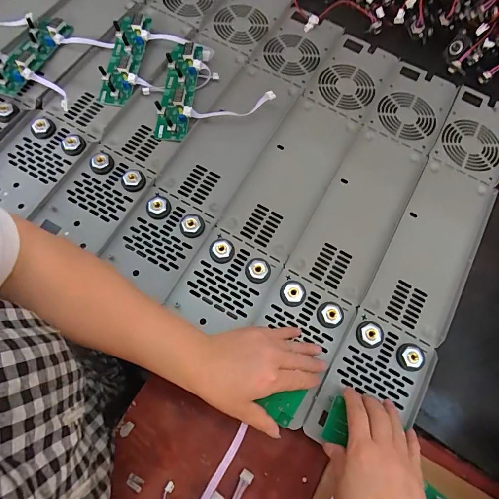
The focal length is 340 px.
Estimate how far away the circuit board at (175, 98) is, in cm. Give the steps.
Edge pixels: (187, 43), (166, 140)
Real size ≈ 14.3 cm
Size in pixels = √((187 - 166)² + (140 - 43)²) = 99 px
Distance = focal length × real size / size in pixels = 340 × 14.3 / 99 = 49.1 cm
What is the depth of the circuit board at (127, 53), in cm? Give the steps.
Edge pixels: (135, 14), (107, 104)
Real size ≈ 13.8 cm
Size in pixels = √((135 - 107)² + (104 - 14)²) = 94 px
Distance = focal length × real size / size in pixels = 340 × 13.8 / 94 = 49.9 cm
